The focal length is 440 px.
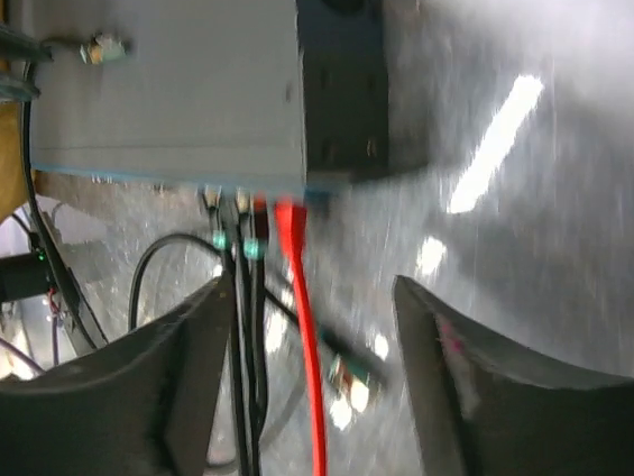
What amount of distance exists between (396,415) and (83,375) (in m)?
0.154

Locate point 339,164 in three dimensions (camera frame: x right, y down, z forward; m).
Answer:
(0.008, -0.026, 0.153)

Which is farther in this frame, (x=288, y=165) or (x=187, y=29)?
(x=187, y=29)

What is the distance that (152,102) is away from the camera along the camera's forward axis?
0.214 m

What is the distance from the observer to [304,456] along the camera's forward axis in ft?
0.832

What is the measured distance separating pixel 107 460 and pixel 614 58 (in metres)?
0.143

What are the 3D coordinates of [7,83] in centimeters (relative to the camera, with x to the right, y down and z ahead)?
(-17.2, -8.5, 23.9)

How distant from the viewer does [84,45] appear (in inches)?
9.27

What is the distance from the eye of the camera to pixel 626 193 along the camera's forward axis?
0.383ft

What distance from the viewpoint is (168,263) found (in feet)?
1.116

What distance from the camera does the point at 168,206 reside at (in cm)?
32.2

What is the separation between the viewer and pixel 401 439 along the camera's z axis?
0.196 meters

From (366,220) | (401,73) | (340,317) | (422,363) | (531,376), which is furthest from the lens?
(340,317)

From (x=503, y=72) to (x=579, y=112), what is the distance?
0.026 meters

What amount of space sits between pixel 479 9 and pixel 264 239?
122 mm

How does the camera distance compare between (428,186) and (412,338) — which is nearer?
(412,338)

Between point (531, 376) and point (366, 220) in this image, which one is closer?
point (531, 376)

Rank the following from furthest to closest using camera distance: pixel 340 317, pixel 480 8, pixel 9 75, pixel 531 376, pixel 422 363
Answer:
pixel 9 75
pixel 340 317
pixel 480 8
pixel 422 363
pixel 531 376

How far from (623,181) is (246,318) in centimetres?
16.0

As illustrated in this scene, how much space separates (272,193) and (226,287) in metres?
0.038

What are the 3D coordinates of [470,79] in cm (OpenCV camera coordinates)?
(5.0, -5.2, 14.1)

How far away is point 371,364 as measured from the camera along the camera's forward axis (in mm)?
200

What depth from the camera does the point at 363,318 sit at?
7.83 inches
